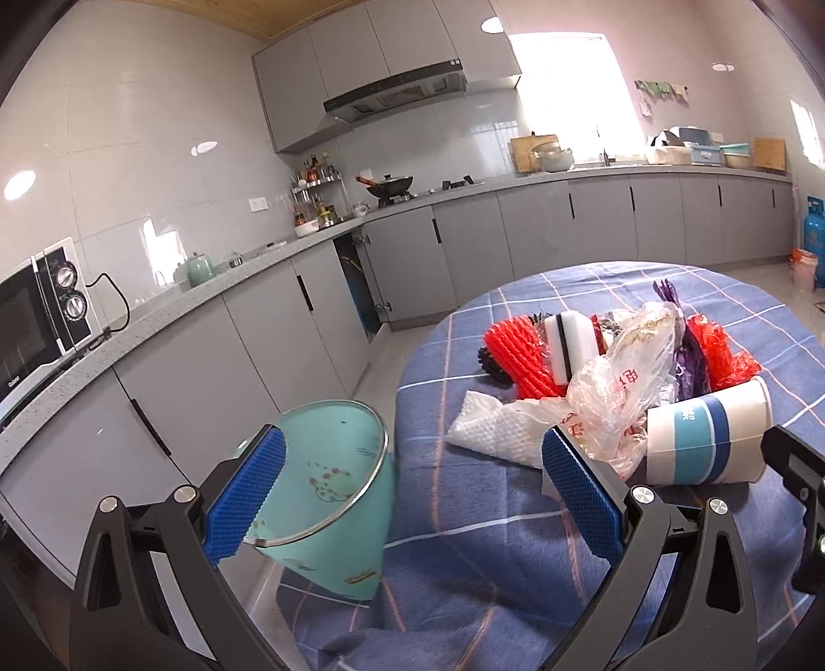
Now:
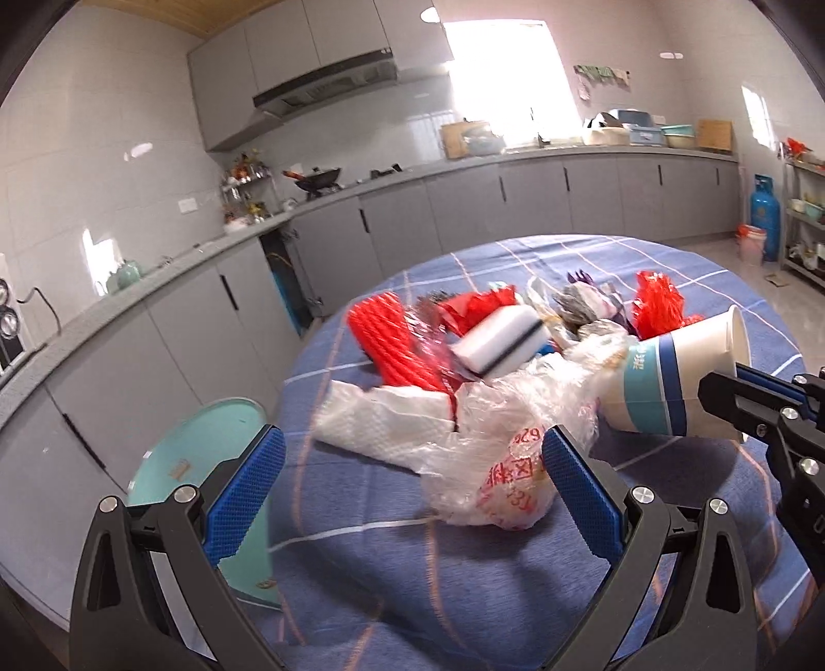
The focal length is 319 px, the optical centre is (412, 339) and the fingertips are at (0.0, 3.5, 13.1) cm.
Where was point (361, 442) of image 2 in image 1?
[501, 446]
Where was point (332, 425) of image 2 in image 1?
[472, 431]
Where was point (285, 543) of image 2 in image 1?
[412, 538]
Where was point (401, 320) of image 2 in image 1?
[535, 341]
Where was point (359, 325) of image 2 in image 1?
[501, 344]
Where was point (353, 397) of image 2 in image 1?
[493, 406]
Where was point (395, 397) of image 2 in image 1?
[538, 408]
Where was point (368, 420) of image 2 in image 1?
[511, 428]
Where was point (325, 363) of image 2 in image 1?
[442, 372]
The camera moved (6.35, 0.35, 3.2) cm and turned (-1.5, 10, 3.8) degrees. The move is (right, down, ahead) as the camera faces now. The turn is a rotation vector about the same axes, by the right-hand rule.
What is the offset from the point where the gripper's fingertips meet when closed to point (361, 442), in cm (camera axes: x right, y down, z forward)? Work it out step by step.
In image 1: (501, 446)
Lens distortion: too large to triangulate
Estimated depth ~ 19.6 cm
Right of the camera ~ -3.3 cm
Down from the camera ~ 6.6 cm
From the fingertips = (right, down, depth) - fingertips = (-3.3, 6.6, 19.6) - (0.0, 3.5, 13.1) = (-3.3, 3.1, 6.5) cm
Would closing now pinch that exact spot? no
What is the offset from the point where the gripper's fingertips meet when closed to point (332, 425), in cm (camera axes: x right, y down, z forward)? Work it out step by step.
In image 1: (472, 431)
Lens distortion: too large to triangulate
Estimated depth ~ 20.9 cm
Right of the camera ~ -5.5 cm
Down from the camera ~ 5.9 cm
From the fingertips = (right, down, depth) - fingertips = (-5.5, 5.9, 20.9) - (0.0, 3.5, 13.1) = (-5.5, 2.4, 7.8) cm
Would closing now pinch that exact spot? no
